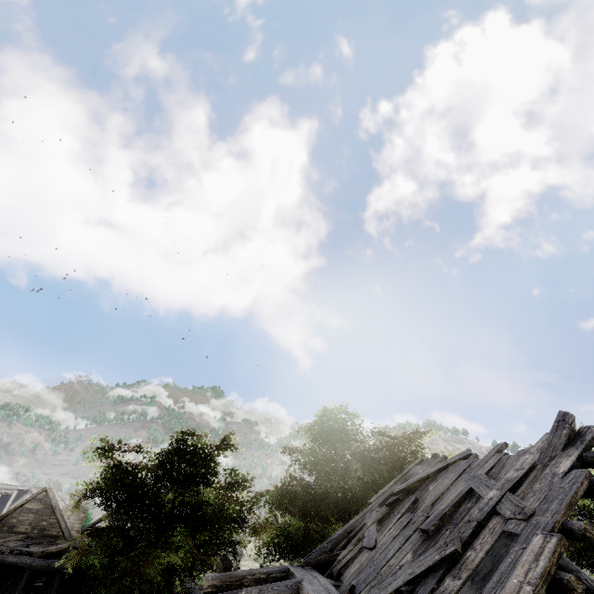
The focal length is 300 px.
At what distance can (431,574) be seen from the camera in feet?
15.0

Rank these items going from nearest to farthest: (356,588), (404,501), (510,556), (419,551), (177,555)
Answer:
(510,556) → (419,551) → (356,588) → (404,501) → (177,555)

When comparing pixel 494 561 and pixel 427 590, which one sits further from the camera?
pixel 427 590

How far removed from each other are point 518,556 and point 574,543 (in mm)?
19217

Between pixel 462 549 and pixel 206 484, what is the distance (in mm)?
16960

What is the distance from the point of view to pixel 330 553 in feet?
28.0

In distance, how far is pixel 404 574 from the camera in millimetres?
4938

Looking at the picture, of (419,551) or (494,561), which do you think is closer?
(494,561)

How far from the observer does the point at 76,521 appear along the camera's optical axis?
1241 inches

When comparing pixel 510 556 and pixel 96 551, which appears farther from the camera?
pixel 96 551

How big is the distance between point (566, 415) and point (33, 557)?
29.1 metres

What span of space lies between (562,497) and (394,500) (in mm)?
5364

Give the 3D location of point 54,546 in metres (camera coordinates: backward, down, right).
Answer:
(-20.52, 17.21, -16.77)

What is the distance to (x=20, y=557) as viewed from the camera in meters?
18.8

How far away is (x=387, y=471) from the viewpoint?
584 inches

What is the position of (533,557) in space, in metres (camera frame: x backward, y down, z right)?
(-3.49, 3.06, 2.77)

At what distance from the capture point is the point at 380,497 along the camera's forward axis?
32.0 feet

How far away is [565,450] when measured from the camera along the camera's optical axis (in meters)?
5.02

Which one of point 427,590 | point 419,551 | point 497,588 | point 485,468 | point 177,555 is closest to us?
point 497,588

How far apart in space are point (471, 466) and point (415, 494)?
73.9 inches

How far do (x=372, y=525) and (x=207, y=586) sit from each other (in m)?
4.67

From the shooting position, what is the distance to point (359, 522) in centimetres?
902

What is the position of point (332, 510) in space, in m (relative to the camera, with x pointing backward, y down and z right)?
(-14.52, 10.41, 1.75)
